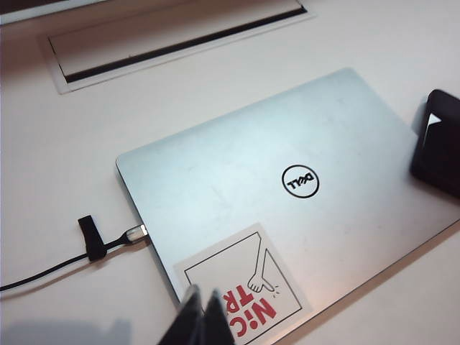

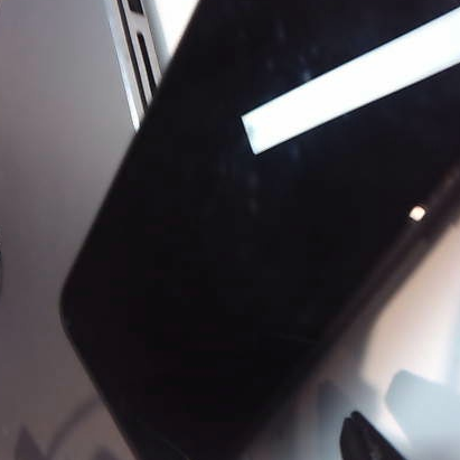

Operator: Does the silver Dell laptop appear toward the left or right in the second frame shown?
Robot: left
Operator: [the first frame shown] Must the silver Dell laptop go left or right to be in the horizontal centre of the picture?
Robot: left
